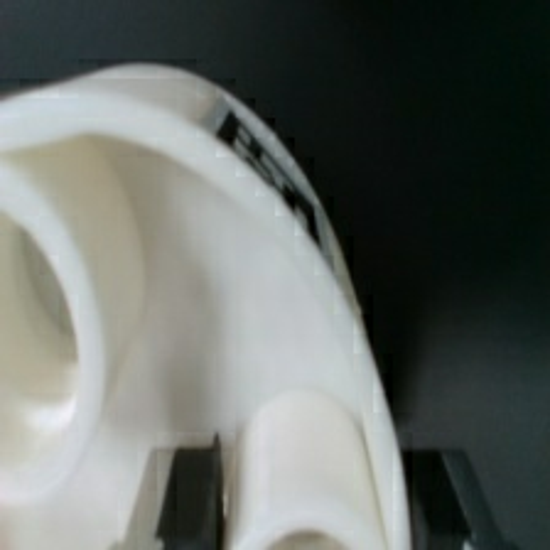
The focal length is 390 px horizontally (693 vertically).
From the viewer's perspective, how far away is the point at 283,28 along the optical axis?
0.277 feet

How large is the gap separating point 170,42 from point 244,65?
1.6 cm

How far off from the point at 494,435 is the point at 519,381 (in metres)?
0.010

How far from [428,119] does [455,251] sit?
0.064ft

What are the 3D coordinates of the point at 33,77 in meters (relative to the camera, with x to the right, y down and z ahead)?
(-0.055, -0.025, 0.088)

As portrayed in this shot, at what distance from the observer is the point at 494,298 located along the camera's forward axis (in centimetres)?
9.4

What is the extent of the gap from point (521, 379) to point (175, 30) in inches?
3.77

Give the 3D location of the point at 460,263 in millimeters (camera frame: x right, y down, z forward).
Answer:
(43, -1, 93)

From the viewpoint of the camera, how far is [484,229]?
9.1cm

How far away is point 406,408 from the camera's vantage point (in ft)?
0.329

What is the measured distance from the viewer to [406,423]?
0.332ft

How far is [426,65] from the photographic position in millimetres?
85

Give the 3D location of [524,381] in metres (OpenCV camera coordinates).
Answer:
(0.062, 0.016, 0.098)

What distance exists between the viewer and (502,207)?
0.090 meters

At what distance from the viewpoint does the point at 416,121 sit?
8.7 cm

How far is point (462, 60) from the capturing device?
84mm

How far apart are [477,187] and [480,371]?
0.088ft

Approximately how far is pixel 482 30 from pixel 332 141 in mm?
34
